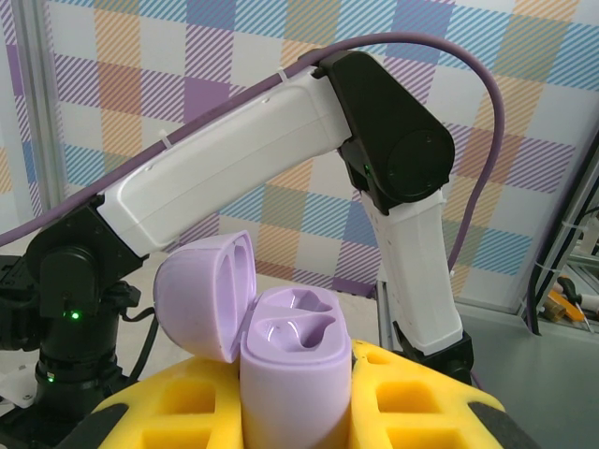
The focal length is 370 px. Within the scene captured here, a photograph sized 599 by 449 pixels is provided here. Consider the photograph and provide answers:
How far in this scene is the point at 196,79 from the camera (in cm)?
68.1

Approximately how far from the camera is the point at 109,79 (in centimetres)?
70.8

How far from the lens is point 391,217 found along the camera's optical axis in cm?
29.7

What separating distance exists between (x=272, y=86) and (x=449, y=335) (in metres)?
0.30

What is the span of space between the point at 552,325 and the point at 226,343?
0.85m

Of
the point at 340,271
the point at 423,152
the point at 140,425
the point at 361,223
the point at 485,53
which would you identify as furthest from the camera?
the point at 340,271

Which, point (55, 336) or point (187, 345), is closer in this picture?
point (187, 345)

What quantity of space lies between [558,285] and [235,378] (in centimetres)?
97.7

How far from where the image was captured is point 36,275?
248 mm

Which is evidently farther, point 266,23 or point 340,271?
point 340,271

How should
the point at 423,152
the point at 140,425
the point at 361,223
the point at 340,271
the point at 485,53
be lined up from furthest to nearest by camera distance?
the point at 340,271
the point at 361,223
the point at 485,53
the point at 423,152
the point at 140,425

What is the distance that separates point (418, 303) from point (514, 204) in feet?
1.46

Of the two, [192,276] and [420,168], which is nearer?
[192,276]

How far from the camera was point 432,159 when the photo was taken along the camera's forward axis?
0.27 meters

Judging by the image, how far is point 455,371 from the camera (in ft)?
1.27

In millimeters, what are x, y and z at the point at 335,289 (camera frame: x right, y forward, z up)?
(90, 803, -139)

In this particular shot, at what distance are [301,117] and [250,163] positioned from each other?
0.155 ft

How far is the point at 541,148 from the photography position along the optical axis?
632 mm

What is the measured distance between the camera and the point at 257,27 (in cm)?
62.9

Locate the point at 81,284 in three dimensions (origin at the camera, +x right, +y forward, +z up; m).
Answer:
(-0.143, 0.246, -0.040)

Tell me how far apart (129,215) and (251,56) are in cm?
49.9

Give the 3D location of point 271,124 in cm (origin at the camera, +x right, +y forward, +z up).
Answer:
(-1.5, 24.9, 6.8)

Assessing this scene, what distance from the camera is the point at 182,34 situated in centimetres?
65.4
